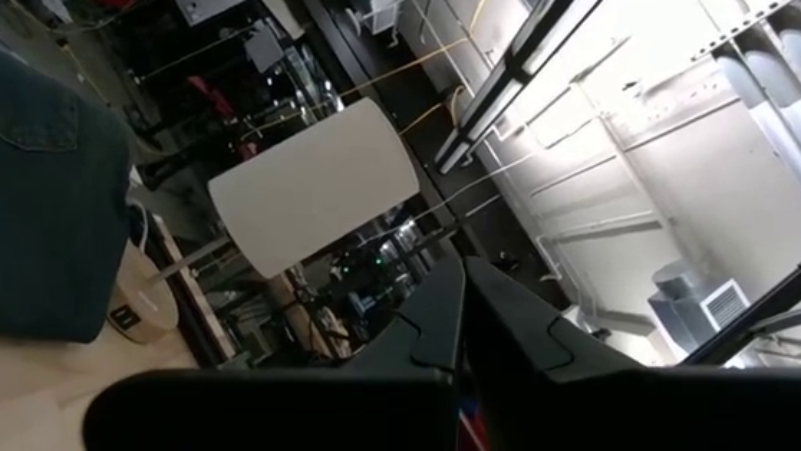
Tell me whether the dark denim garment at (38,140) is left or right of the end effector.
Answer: Left, I think.
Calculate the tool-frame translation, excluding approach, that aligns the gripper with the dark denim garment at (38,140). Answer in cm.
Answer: It's 33 cm left and 3 cm down.
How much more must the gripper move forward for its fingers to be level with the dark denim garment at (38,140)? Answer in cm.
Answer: I'd say 29 cm.
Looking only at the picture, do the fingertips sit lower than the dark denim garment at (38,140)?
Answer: Yes.
